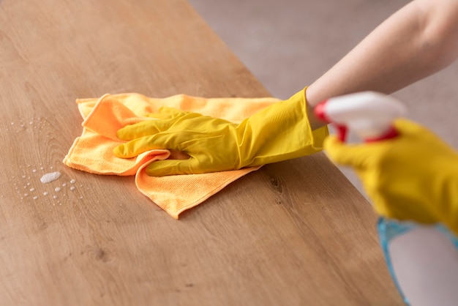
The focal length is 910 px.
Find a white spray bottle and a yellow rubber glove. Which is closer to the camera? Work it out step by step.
White spray bottle: pixel (361, 115), depth: about 85.4 cm
Yellow rubber glove: pixel (223, 138), depth: about 123.5 cm
Depths: 85.4 < 123.5
Answer: white spray bottle
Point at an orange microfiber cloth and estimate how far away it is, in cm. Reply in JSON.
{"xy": [134, 113], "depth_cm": 131.5}
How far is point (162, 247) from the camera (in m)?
1.121
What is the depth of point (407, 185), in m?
0.862
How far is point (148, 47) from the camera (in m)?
1.443
